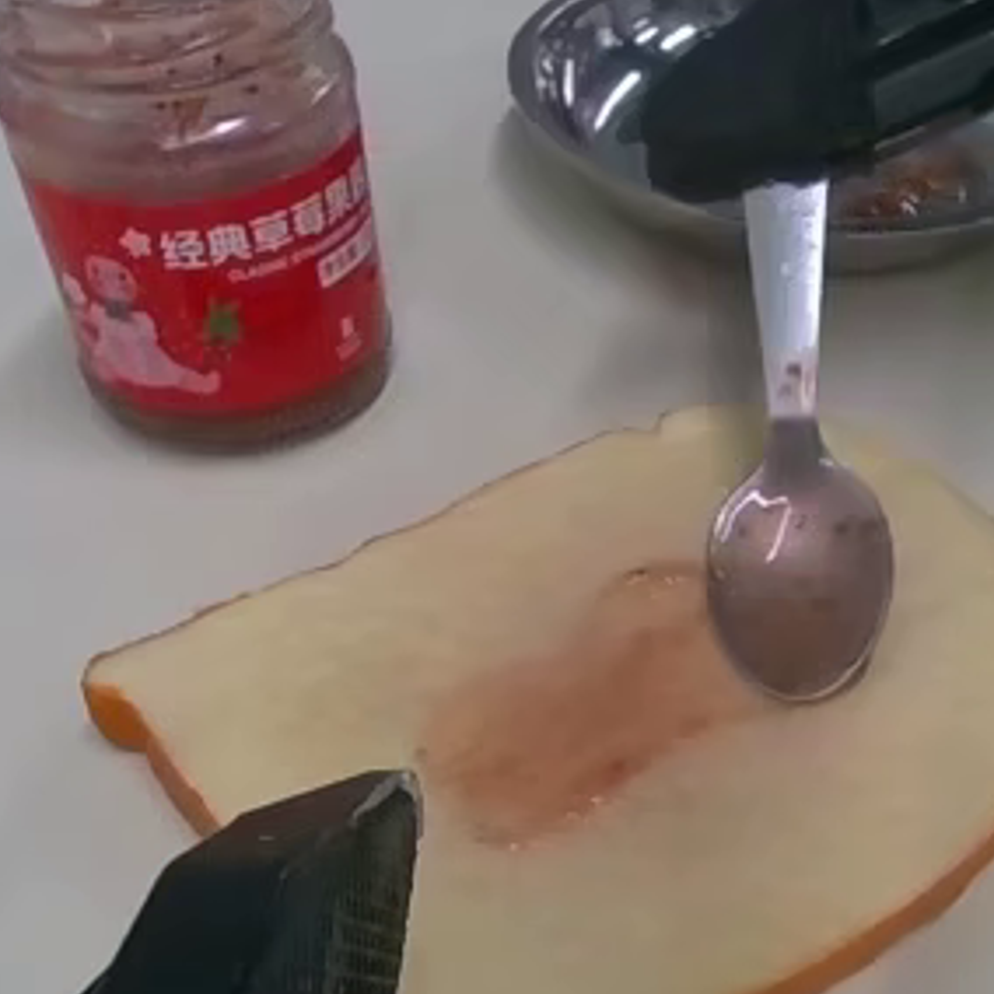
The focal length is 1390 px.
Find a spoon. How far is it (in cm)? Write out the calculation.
Location: (792, 509)
Edge pixels: (799, 183), (799, 701)
Size in the image = 701 - 183 = 518 px
Real size ≈ 8.3 cm
Depth = focal length * real size / size in the image = 1390 * 8.3 / 518 = 22.3 cm
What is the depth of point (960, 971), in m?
0.19
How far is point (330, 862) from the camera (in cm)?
8.4
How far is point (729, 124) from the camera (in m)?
0.21
